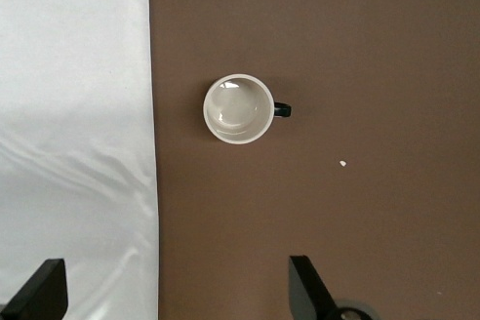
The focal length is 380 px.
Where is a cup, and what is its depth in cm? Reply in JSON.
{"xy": [241, 108], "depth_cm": 58.8}
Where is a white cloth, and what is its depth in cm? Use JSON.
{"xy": [21, 150], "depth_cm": 59.4}
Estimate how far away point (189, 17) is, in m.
0.567
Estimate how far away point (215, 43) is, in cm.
57.4
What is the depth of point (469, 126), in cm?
59.8
